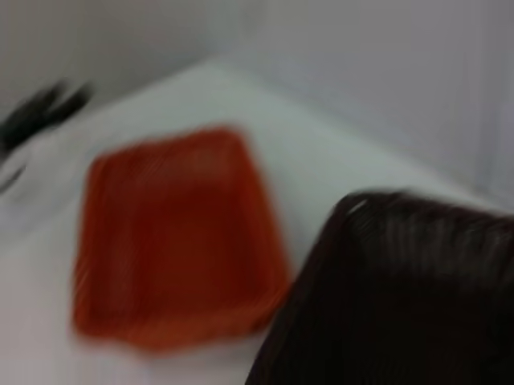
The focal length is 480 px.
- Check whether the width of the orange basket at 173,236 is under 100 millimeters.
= no
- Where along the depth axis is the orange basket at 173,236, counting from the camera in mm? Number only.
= 619
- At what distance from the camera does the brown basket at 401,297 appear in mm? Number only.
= 499
